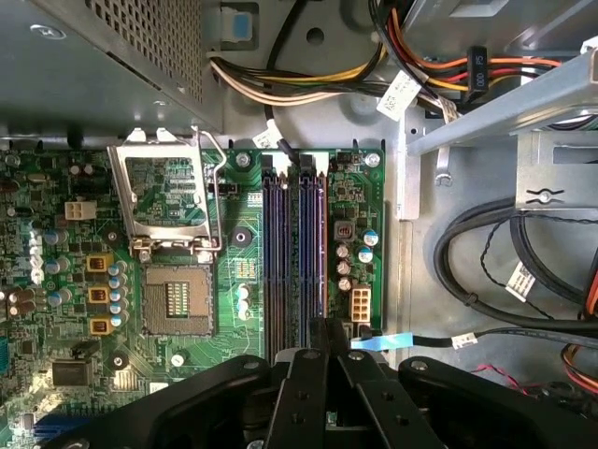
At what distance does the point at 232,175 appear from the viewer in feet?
0.677

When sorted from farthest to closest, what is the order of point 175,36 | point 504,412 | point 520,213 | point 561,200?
point 520,213, point 561,200, point 175,36, point 504,412

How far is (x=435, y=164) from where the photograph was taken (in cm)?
21.7

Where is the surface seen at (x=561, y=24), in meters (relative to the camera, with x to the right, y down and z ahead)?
(0.113, -0.088, 0.158)

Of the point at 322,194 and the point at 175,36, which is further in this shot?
the point at 322,194

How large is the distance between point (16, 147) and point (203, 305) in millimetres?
143

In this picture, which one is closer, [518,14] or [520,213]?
[518,14]

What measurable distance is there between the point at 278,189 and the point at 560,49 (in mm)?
157

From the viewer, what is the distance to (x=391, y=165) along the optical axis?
0.213 m

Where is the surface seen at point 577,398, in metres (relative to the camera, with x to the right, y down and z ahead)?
(0.152, 0.092, 0.200)

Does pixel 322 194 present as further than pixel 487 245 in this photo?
No

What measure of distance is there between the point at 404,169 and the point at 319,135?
2.06 inches

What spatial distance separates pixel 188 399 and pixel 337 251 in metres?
0.122

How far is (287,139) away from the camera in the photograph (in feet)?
0.699

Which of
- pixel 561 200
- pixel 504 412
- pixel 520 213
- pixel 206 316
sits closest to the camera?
pixel 504 412

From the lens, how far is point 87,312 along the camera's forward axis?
216 millimetres

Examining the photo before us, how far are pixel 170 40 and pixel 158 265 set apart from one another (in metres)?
0.123

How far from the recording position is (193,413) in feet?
0.296

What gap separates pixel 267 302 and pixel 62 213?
0.423ft

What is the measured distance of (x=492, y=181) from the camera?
0.712 feet

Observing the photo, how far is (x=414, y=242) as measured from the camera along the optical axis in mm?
223

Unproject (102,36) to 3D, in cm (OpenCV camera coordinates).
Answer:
(-4.7, -4.6, 8.8)

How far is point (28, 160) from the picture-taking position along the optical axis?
20.8cm
